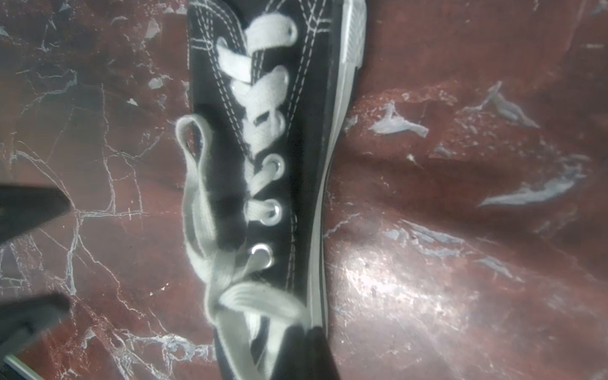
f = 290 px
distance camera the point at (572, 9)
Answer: approx. 4.2 in
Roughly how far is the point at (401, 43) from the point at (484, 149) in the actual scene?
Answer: approx. 2.3 in
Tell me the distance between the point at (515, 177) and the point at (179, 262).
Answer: approx. 8.2 in
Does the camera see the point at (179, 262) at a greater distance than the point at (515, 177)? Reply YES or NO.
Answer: YES
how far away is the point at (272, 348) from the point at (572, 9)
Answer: approx. 6.9 in
